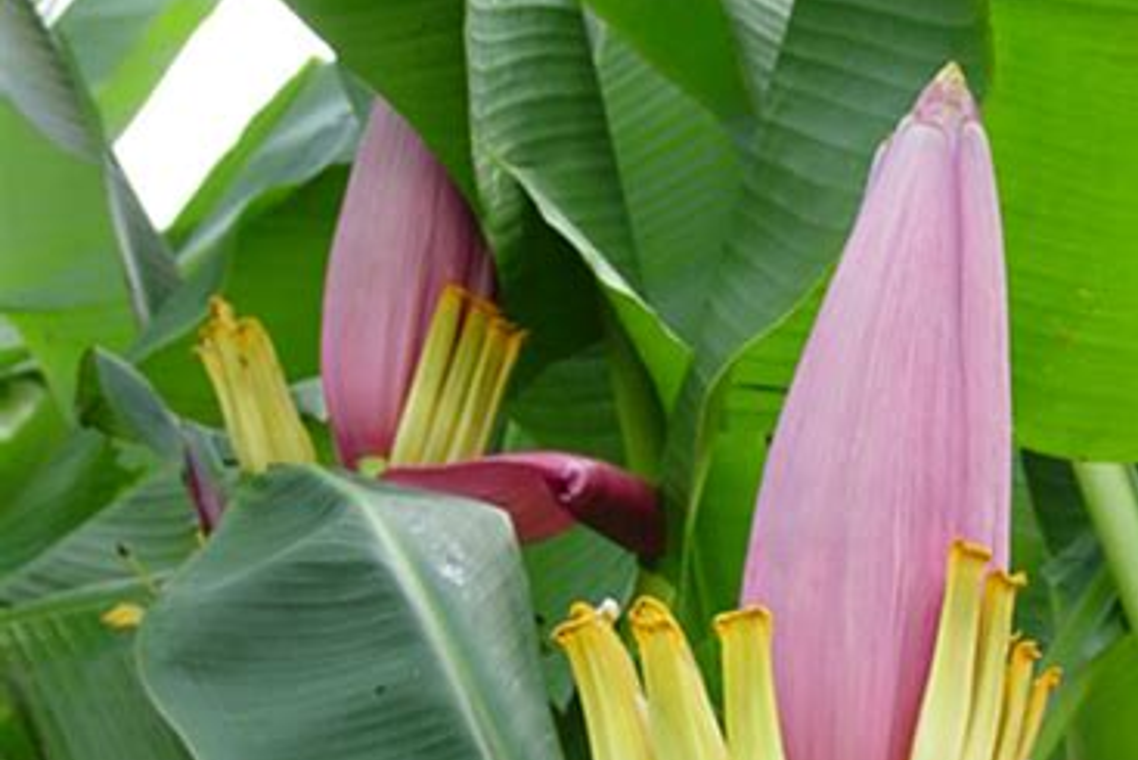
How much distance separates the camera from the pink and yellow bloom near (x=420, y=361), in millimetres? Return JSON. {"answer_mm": 1193}
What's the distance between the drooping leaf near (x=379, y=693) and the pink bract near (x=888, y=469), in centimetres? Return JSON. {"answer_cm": 16.8}
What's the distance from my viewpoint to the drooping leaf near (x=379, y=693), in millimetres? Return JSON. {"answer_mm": 1039}
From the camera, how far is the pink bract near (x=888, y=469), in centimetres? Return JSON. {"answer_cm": 93.5}
